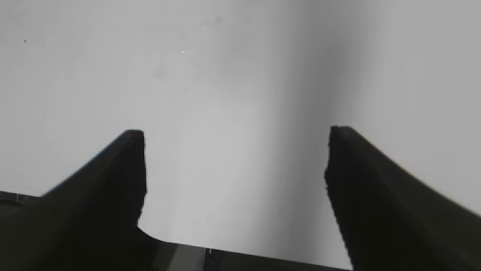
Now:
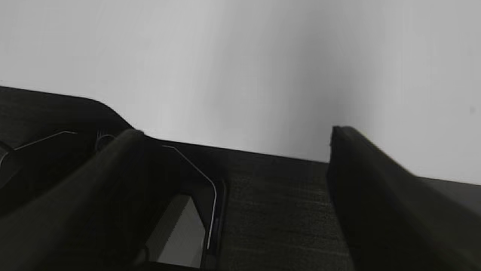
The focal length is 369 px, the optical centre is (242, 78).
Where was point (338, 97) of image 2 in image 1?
[303, 208]
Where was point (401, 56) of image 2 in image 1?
hidden
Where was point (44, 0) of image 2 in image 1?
[66, 127]
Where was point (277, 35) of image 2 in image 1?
[254, 157]
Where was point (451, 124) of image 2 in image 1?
hidden
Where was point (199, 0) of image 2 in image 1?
[191, 127]
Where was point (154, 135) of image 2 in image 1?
[157, 234]
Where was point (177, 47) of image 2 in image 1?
[174, 165]
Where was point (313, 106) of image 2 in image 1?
[283, 214]
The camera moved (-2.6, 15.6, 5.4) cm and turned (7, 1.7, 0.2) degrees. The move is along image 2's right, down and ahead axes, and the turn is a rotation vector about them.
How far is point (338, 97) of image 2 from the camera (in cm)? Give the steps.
In image 1: (303, 208)
Lens distortion: small
Without the rotation = (303, 208) rotated by (-7, -1.7, -0.2) degrees = (295, 260)
Disparity in y = 260 - 97 = 163 px
Pixels from centre = 260 - 78 = 182 px
Depth = (focal length * move down - pixels from centre * move ahead) / disparity = (369 * 15.6 - 182 * 5.4) / 163 = (5756.4 - 982.8) / 163 = 4773.6 / 163 = 29.3 cm
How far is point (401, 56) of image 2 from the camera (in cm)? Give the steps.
In image 1: hidden, so can't triangulate
Estimated depth: about 29.5 cm
